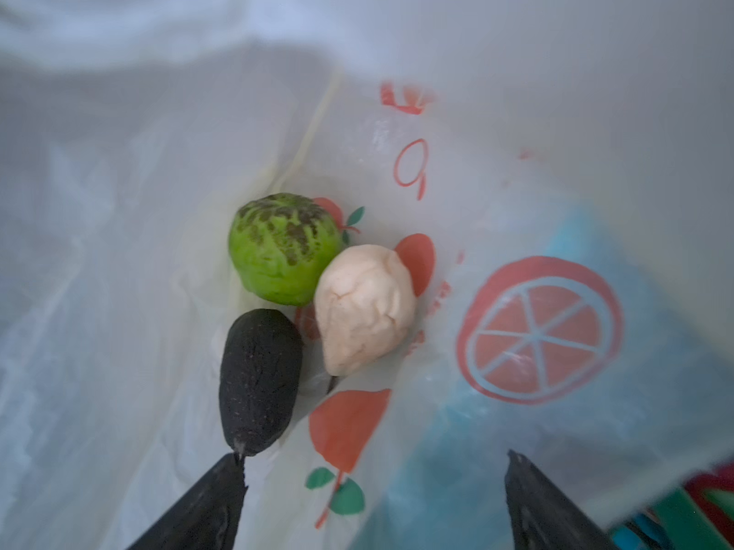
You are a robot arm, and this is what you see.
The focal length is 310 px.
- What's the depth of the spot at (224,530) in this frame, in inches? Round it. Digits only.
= 3
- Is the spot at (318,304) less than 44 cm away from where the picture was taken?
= yes
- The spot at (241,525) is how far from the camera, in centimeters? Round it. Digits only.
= 18
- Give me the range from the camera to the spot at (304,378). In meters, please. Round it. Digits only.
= 0.21
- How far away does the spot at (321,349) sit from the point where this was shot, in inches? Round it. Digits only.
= 8
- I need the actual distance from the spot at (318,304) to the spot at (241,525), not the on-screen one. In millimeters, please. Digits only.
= 129
